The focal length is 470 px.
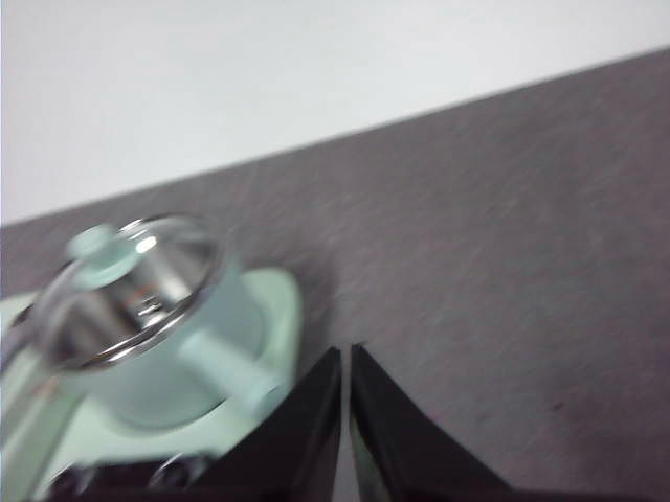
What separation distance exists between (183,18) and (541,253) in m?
0.577

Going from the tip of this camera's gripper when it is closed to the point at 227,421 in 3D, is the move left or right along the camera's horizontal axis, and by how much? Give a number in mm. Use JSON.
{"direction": "left", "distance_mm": 84}

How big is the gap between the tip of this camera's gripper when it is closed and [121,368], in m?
0.241

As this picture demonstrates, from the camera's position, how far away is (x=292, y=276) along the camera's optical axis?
0.532 m

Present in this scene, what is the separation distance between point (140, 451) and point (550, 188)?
0.461 meters

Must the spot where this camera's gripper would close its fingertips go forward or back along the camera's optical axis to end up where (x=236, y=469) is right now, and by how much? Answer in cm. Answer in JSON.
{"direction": "back", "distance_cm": 5.2}

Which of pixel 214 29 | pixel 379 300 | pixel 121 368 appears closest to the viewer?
pixel 121 368

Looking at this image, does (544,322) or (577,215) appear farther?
(577,215)

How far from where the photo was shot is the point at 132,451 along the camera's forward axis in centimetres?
34.8

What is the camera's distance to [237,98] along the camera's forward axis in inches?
29.31

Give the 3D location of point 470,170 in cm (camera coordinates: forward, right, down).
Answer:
(58.6, 15.8, -9.8)

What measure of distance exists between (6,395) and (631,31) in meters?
0.822

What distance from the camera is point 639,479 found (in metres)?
0.288

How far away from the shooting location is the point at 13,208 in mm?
915

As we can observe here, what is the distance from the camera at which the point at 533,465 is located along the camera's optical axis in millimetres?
313

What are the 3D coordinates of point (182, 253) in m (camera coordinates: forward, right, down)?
(0.389, -0.132, 0.003)

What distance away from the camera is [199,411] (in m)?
0.349

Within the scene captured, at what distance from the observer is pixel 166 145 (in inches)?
31.75

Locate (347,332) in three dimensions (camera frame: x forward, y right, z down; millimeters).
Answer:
(448, 3, 79)

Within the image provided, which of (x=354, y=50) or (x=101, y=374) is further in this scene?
(x=354, y=50)

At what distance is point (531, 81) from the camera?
700mm

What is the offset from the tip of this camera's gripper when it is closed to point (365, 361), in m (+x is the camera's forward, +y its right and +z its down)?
(-0.011, 0.004, -0.003)

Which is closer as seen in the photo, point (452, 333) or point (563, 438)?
point (563, 438)

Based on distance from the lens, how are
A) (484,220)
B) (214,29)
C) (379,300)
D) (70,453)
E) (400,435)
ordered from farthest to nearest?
(214,29), (484,220), (379,300), (70,453), (400,435)

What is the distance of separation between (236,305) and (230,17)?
489 mm

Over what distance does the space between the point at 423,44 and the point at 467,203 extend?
0.278 metres

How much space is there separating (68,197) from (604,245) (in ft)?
2.905
